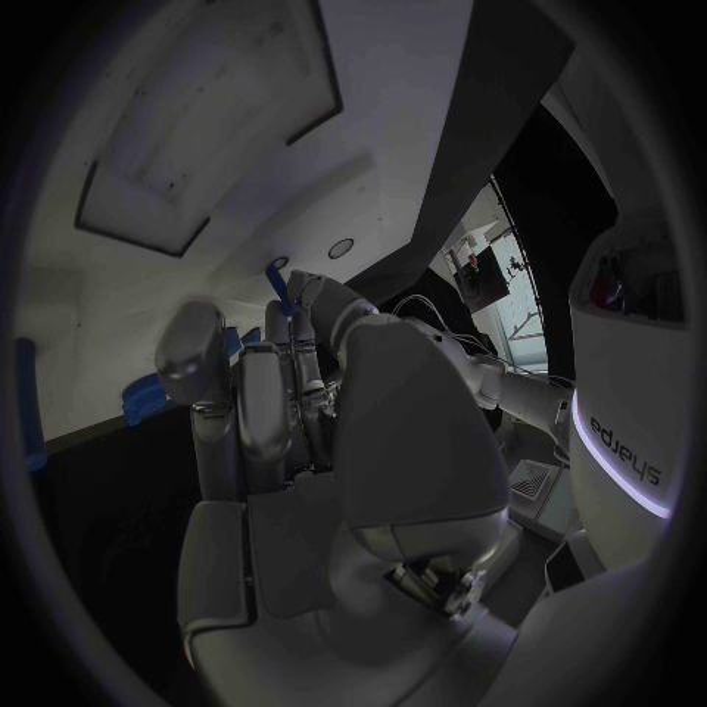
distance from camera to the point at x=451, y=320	136.9 cm.
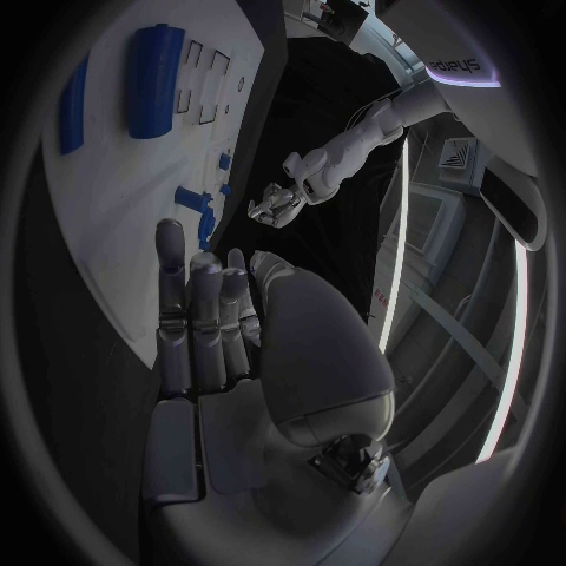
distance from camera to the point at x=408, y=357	203.0 cm.
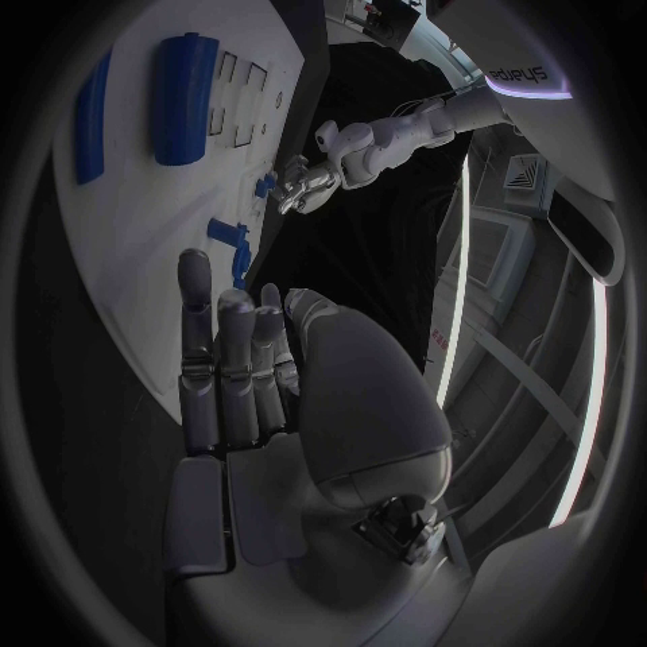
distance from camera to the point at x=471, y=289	194.1 cm.
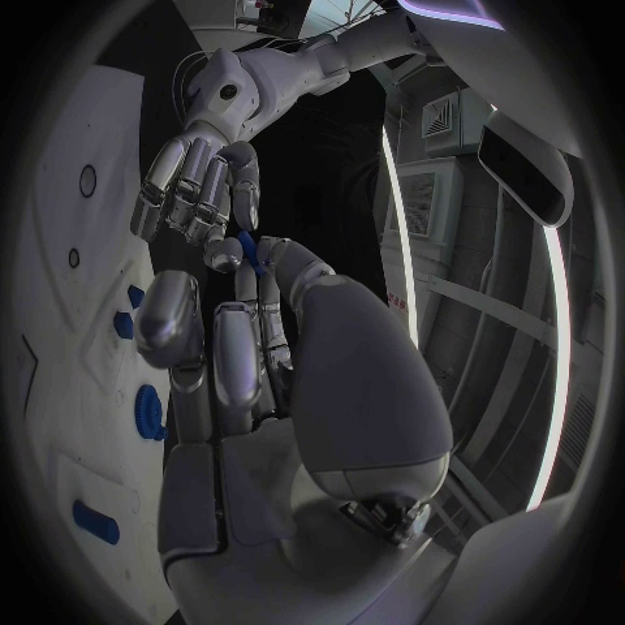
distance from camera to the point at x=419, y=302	213.2 cm.
